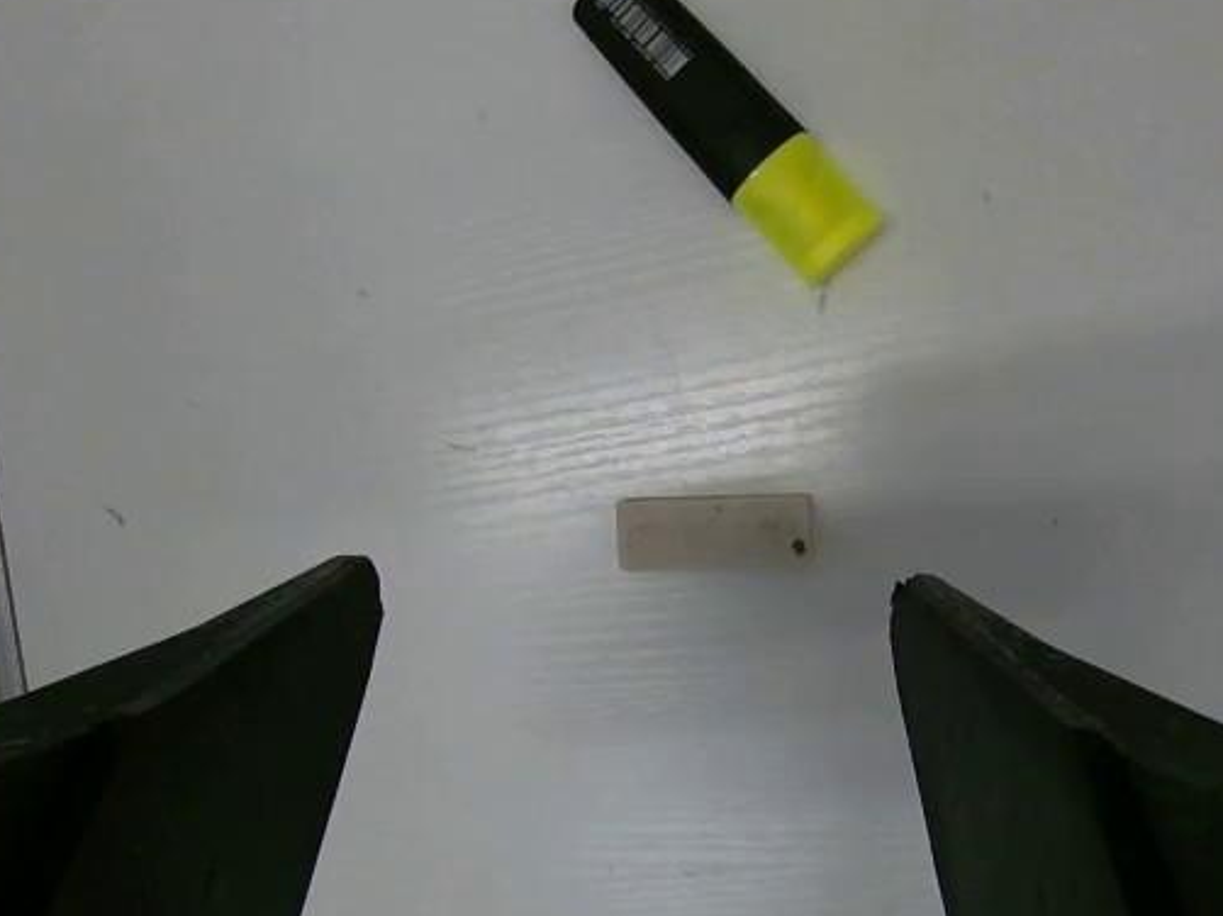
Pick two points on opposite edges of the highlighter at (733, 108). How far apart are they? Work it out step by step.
True size ≈ 2.6 cm
Opposite edges: (688, 152), (759, 84)
Size in pixels = sqrt((759 - 688)^2 + (152 - 84)^2) = 98 px
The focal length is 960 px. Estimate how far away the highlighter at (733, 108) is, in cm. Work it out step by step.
Distance = focal length * true size / size in pixels = 960 * 2.6 / 98 = 25.5 cm
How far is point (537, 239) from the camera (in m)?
0.284
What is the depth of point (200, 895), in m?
0.096
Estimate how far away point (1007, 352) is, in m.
0.257
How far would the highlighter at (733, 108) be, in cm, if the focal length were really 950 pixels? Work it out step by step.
Distance = focal length * true size / size in pixels = 950 * 2.6 / 98 = 25.2 cm
